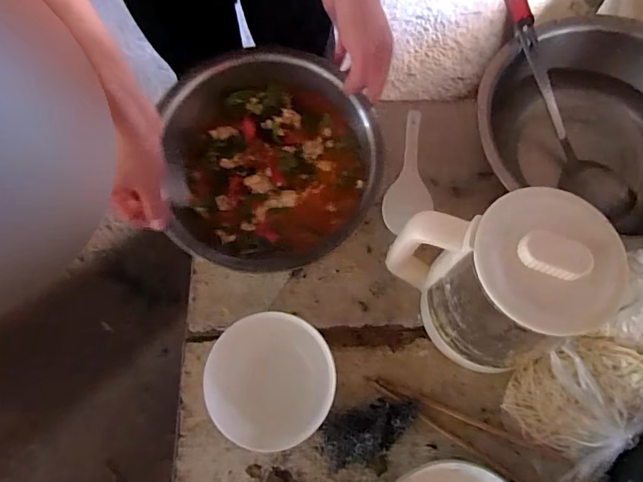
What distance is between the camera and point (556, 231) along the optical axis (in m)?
0.381

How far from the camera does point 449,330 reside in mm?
512

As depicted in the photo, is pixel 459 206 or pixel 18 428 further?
pixel 18 428

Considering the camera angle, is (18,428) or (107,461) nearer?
(107,461)

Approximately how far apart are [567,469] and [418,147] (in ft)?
1.458

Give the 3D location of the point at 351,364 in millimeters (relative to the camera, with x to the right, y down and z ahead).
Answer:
(38, 152, 558)

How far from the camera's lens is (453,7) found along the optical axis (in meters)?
1.412

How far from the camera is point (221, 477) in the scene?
52.3 centimetres

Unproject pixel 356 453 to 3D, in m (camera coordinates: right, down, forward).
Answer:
(0.041, 0.239, 0.509)

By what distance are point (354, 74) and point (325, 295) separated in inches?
10.91

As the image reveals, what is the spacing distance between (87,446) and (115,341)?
0.785 ft

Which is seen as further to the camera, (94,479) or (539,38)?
(94,479)

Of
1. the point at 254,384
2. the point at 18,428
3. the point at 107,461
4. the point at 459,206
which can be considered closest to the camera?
the point at 254,384

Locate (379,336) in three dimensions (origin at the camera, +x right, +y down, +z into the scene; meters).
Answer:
(0.074, 0.121, 0.567)

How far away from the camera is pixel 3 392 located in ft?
3.668

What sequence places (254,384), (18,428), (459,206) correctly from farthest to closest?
(18,428), (459,206), (254,384)

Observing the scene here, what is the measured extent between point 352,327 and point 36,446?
0.902 meters

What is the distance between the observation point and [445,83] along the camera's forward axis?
135.0 centimetres

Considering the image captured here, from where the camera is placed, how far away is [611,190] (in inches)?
23.05

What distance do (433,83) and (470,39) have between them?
8.13 inches

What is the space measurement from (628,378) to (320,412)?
0.355 m

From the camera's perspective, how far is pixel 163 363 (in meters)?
1.057

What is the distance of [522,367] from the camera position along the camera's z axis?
0.540m
